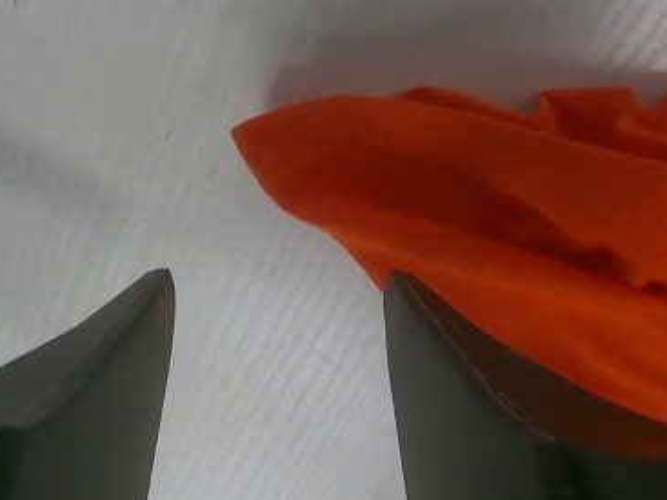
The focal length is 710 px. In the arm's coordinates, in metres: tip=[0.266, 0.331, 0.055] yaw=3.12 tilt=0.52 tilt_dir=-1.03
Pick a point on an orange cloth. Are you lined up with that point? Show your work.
Orange cloth: at (591, 230)
Where the gripper would land: (323, 212)
Offset right in the image ≈ 0.062 m
Offset up in the image ≈ 0.016 m (measured in the arm's xy plane; from this camera angle, the point appears below the landing spot)
Image right, in the arm's axes = (cos(yaw), sin(yaw)) = (cos(3.12), sin(3.12)) = (-1.000, 0.022)
Image up, in the arm's axes = (-sin(yaw), cos(yaw)) = (-0.022, -1.000)
Move = offset right × image right + offset up × image up = 0.062 × (-1.000, 0.022) + 0.016 × (-0.022, -1.000) = (-0.062, -0.015) m
Target = tip + move = (0.266, 0.331) + (-0.062, -0.015) = (0.204, 0.316) m
Length of the move = √((-0.062)² + (-0.015)²) = 0.064 m
Lined up (within 0.02 m)? 0.064 ≥ 0.02, so no
